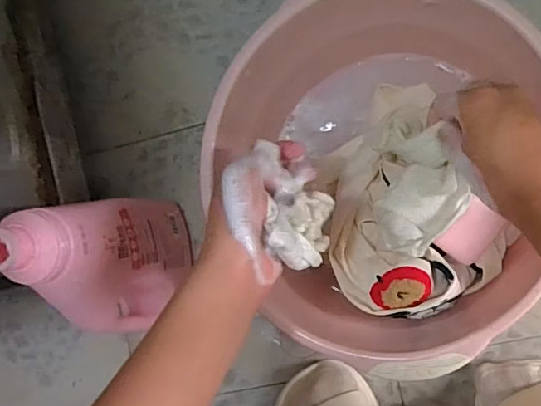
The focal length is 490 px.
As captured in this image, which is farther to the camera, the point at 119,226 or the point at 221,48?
the point at 221,48

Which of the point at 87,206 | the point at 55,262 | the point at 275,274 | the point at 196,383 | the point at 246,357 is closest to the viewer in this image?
the point at 196,383

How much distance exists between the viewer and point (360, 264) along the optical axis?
1.373 ft

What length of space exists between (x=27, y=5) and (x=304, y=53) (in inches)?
11.71

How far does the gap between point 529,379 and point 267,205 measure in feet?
1.006

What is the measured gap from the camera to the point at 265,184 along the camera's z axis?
0.356m

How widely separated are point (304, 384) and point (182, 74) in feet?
1.206

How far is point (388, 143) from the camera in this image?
0.400m

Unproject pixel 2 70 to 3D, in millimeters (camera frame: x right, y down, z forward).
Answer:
(-236, -114, 515)

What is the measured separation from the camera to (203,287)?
304 mm

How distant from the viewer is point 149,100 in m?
0.611

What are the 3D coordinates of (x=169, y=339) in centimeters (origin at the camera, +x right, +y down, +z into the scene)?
(-5.6, 8.0, 29.0)

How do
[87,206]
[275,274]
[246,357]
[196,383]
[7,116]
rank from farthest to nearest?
1. [246,357]
2. [7,116]
3. [87,206]
4. [275,274]
5. [196,383]

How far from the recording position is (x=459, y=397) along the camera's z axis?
1.575ft

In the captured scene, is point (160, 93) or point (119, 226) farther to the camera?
point (160, 93)

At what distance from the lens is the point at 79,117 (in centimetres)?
61.8

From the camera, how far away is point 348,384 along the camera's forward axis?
0.482 metres

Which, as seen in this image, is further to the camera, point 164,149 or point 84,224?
point 164,149

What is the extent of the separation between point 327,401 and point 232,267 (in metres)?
0.230

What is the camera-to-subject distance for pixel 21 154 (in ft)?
1.706

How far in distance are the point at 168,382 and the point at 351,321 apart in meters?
0.206

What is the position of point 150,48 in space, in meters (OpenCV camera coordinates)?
(-0.128, -0.168, 0.613)

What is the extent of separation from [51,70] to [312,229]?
14.87 inches
